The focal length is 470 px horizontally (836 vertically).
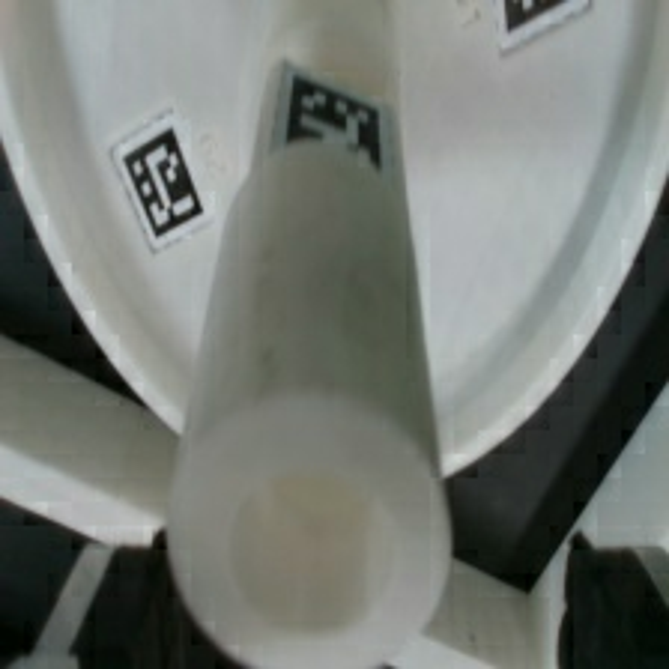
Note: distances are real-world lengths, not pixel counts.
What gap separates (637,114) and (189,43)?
139mm

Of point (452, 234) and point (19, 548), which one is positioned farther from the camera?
point (19, 548)

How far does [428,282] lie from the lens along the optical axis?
0.570 feet

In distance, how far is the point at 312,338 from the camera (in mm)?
63

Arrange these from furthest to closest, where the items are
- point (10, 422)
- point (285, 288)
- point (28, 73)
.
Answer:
point (10, 422) → point (28, 73) → point (285, 288)

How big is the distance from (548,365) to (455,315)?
0.111ft

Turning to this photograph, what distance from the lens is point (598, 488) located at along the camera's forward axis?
218mm

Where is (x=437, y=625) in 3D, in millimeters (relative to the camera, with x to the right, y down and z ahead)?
(46, 79, 223)

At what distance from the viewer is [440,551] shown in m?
0.070

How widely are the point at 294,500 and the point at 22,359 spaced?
16.7 cm

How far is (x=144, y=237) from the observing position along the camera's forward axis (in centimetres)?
17.0

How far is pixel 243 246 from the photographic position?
0.079m

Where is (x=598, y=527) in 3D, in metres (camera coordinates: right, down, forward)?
(0.118, 0.051, 0.216)

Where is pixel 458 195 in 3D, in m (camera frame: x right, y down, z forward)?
(0.040, -0.025, 0.160)

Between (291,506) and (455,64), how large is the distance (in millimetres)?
97

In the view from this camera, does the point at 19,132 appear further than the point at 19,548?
No

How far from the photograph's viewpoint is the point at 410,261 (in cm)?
8.5

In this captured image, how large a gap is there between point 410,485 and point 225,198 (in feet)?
0.383

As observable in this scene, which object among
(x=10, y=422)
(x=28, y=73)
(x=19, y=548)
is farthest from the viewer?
(x=19, y=548)

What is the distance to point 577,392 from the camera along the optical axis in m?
0.196

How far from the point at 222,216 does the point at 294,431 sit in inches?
4.51

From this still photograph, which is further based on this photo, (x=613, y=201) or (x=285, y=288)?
(x=613, y=201)

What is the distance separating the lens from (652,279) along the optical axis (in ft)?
0.569
